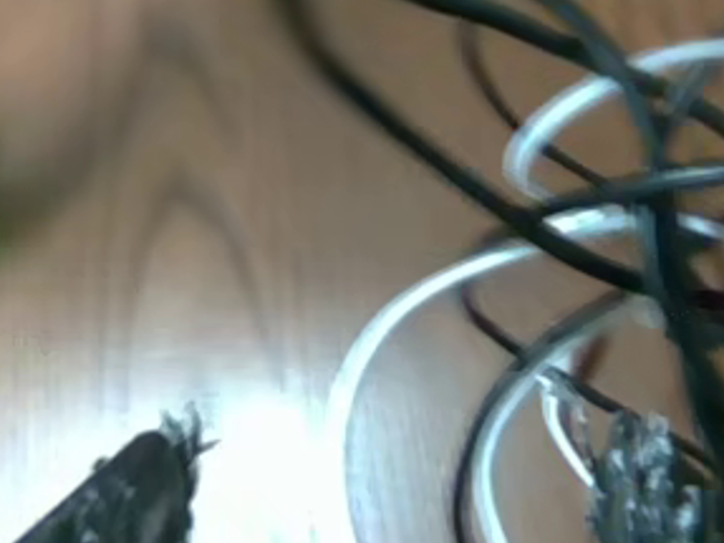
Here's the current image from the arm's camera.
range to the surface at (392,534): 0.328 m
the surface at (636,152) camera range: 0.337 m
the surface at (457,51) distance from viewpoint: 0.374 m
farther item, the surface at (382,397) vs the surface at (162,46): the surface at (162,46)
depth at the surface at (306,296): 0.366 m
